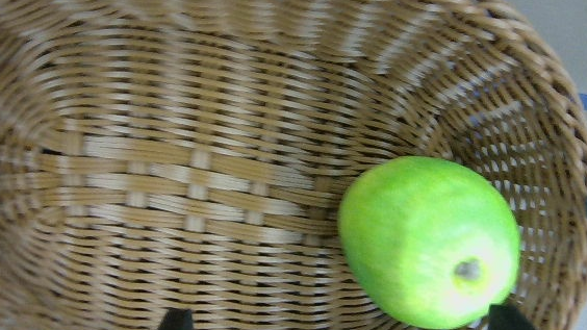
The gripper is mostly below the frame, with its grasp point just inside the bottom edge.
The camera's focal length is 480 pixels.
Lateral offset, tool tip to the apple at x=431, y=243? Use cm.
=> 4.4 right
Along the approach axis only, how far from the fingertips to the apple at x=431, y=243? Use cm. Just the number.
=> 5.3
